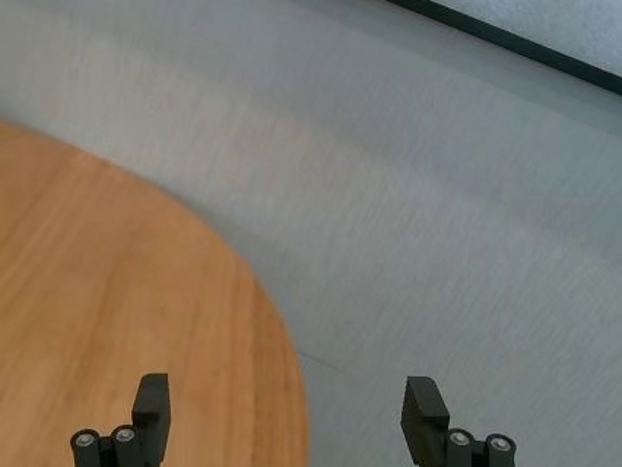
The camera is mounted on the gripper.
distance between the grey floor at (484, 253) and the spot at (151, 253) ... 302 mm
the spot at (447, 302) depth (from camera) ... 576 mm
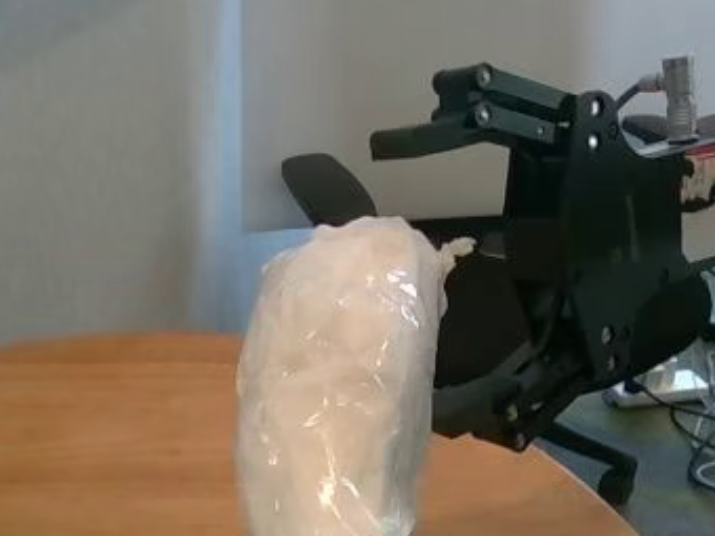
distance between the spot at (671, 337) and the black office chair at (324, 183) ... 514 mm
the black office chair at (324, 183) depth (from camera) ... 1196 mm
